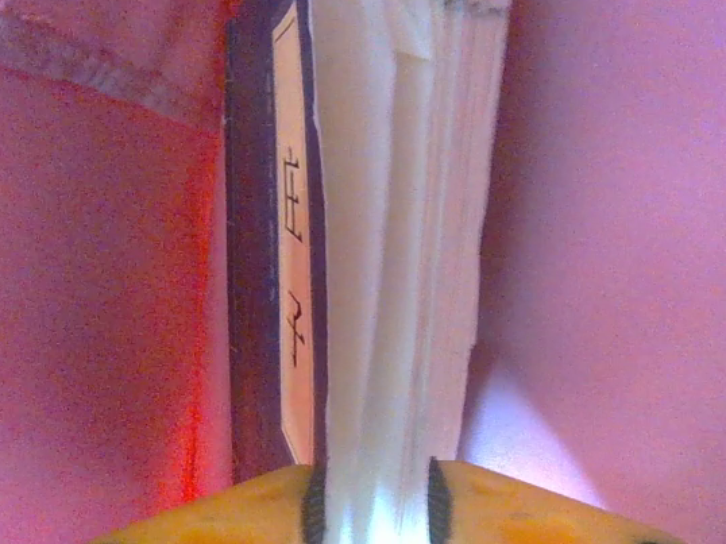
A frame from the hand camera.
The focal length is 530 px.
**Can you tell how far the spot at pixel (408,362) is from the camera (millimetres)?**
About 90 millimetres

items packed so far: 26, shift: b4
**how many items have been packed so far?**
26 items

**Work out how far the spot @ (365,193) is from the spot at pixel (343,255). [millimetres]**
About 11 millimetres

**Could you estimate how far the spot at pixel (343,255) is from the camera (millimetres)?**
About 91 millimetres

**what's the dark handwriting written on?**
the orange label

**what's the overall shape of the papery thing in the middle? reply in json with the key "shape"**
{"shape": "long and narrow"}

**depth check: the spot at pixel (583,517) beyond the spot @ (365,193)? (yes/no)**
No

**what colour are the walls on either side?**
they're a pinkish purple.

